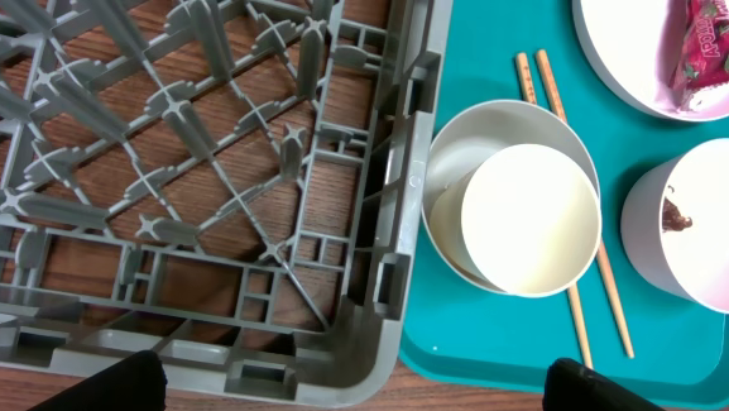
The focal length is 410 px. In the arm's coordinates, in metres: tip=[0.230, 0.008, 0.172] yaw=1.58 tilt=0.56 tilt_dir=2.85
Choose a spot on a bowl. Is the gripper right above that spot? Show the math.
Bowl: at (696, 261)
Spot straight below the gripper: (306, 301)
Offset right in the image ≈ 0.291 m
Offset up in the image ≈ 0.026 m
Image right, in the arm's axes = (cos(yaw), sin(yaw)) = (cos(1.58), sin(1.58)) = (-0.009, 1.000)
Image up, in the arm's axes = (-sin(yaw), cos(yaw)) = (-1.000, -0.009)
Move = offset right * image right + offset up * image up = 0.291 * (-0.009, 1.000) + 0.026 * (-1.000, -0.009) = (-0.029, 0.291) m
Target = tip + move = (0.230, 0.008) + (-0.029, 0.291) = (0.201, 0.299) m
Length of the move = sqrt((-0.029)^2 + 0.291^2) = 0.292 m
Lined up (within 0.02 m)? 0.292 >= 0.02, so no
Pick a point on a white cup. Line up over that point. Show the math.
White cup: at (516, 215)
Spot straight below the gripper: (306, 301)
Offset right in the image ≈ 0.099 m
Offset up in the image ≈ 0.049 m
Image right, in the arm's axes = (cos(yaw), sin(yaw)) = (cos(1.58), sin(1.58)) = (-0.009, 1.000)
Image up, in the arm's axes = (-sin(yaw), cos(yaw)) = (-1.000, -0.009)
Move = offset right * image right + offset up * image up = 0.099 * (-0.009, 1.000) + 0.049 * (-1.000, -0.009) = (-0.050, 0.099) m
Target = tip + move = (0.230, 0.008) + (-0.050, 0.099) = (0.180, 0.107) m
Length of the move = sqrt((-0.050)^2 + 0.099^2) = 0.111 m
Already lined up (within 0.02 m)? 0.111 >= 0.02, so no
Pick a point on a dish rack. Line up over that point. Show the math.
Dish rack: at (30, 326)
Spot straight below the gripper: (306, 301)
Offset right in the image ≈ -0.122 m
Offset up in the image ≈ -0.003 m
Image right, in the arm's axes = (cos(yaw), sin(yaw)) = (cos(1.58), sin(1.58)) = (-0.009, 1.000)
Image up, in the arm's axes = (-sin(yaw), cos(yaw)) = (-1.000, -0.009)
Move = offset right * image right + offset up * image up = -0.122 * (-0.009, 1.000) + (-0.003) * (-1.000, -0.009) = (0.004, -0.122) m
Target = tip + move = (0.230, 0.008) + (0.004, -0.122) = (0.234, -0.114) m
Length of the move = sqrt(0.004^2 + (-0.122)^2) = 0.122 m
Already lined up (within 0.02 m)? 0.122 >= 0.02, so no
